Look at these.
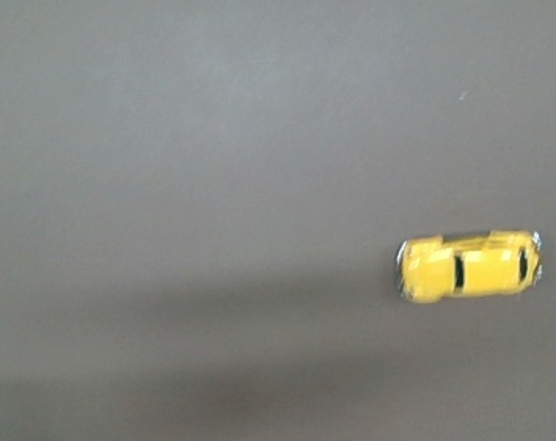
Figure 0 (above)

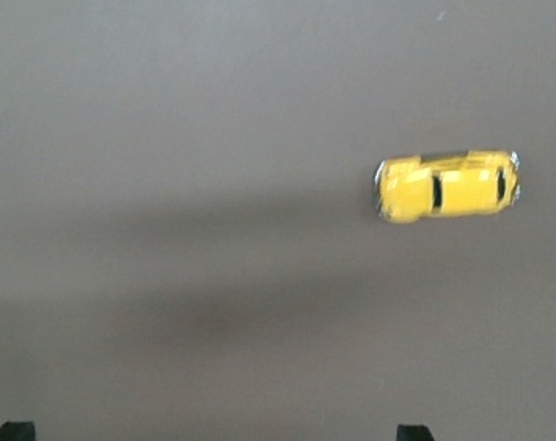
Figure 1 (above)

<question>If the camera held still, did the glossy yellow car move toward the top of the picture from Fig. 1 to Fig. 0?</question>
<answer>no</answer>
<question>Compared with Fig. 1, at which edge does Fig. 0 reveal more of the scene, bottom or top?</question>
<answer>top</answer>
